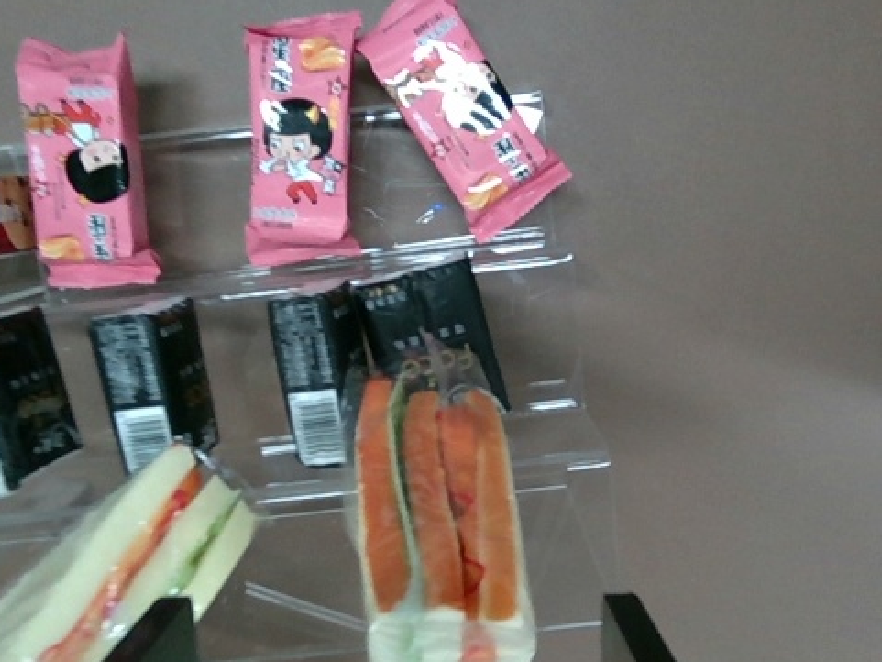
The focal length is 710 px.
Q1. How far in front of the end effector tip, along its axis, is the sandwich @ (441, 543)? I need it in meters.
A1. 0.046 m

